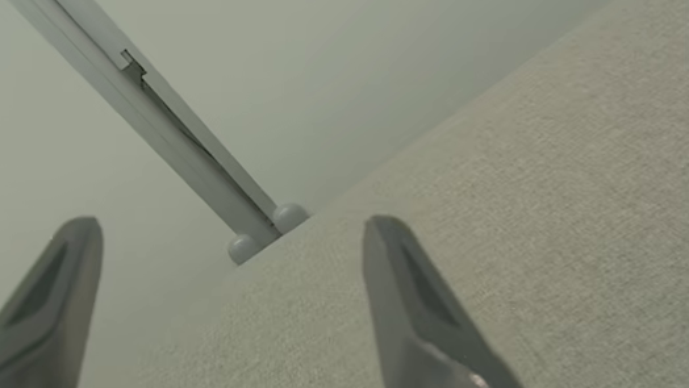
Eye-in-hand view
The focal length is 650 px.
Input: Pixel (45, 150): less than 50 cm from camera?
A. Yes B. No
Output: B
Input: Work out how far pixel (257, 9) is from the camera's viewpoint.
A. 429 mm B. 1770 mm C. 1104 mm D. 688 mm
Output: D
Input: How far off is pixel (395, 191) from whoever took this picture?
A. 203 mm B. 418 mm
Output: B
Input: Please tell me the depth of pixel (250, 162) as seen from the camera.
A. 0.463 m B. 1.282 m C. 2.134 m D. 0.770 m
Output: D
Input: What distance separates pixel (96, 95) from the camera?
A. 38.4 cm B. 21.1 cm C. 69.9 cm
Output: C
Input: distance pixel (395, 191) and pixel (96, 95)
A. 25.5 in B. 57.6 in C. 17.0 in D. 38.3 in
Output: C
